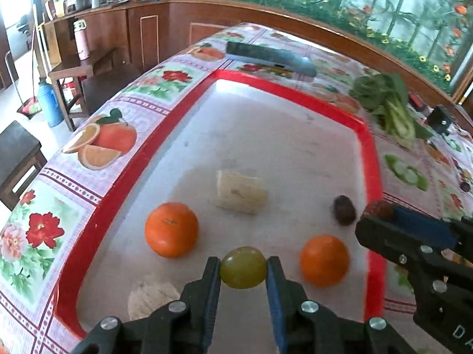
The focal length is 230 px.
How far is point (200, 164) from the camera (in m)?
0.194
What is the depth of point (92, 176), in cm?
16.5
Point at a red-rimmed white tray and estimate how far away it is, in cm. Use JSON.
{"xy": [311, 151], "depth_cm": 22.9}
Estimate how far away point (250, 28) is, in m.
0.438
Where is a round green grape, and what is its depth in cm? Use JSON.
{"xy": [244, 264], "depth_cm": 11.1}
